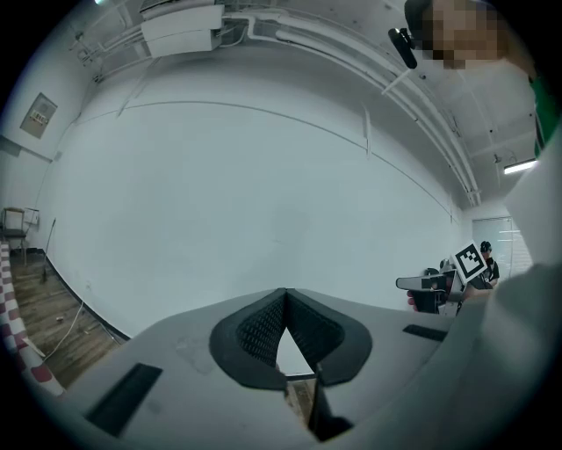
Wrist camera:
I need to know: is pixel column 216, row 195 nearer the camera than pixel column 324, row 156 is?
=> Yes.
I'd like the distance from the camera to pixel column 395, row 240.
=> 1.047 m from the camera.
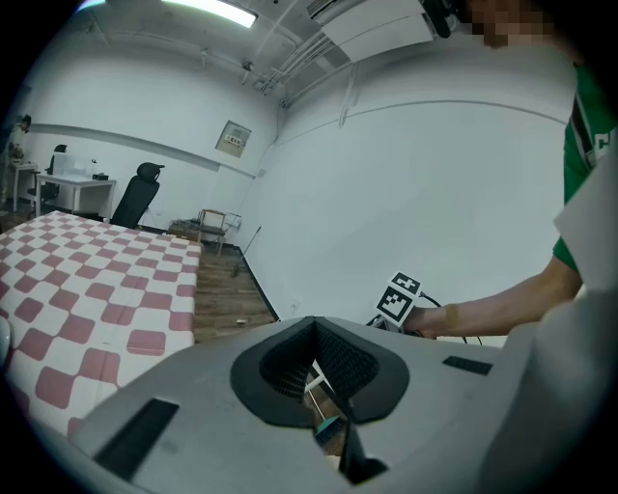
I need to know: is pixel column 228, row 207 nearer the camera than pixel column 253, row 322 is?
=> No.
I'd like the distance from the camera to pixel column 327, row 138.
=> 1.245 m from the camera.
